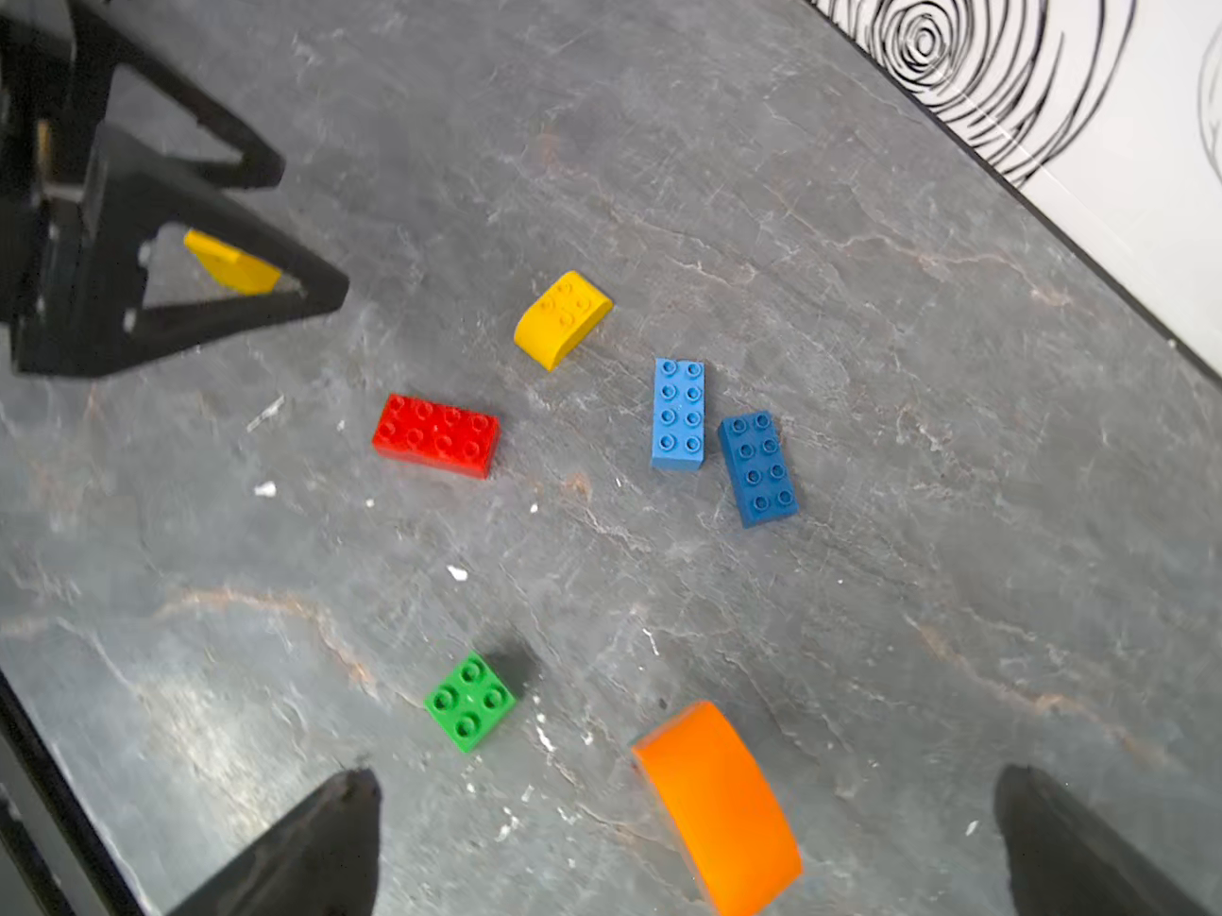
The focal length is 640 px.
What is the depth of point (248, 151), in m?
0.27
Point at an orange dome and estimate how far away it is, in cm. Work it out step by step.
Pixel: (720, 815)
Edge pixels: (681, 836), (772, 791)
Size in pixels = sqrt((772 - 681)^2 + (836 - 791)^2) = 102 px
True size: about 3.3 cm
Depth = focal length * true size / size in pixels = 640 * 3.3 / 102 = 20.7 cm
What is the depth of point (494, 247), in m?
0.44
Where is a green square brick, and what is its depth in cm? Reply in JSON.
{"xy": [471, 701], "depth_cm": 30.5}
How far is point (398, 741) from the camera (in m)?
0.33
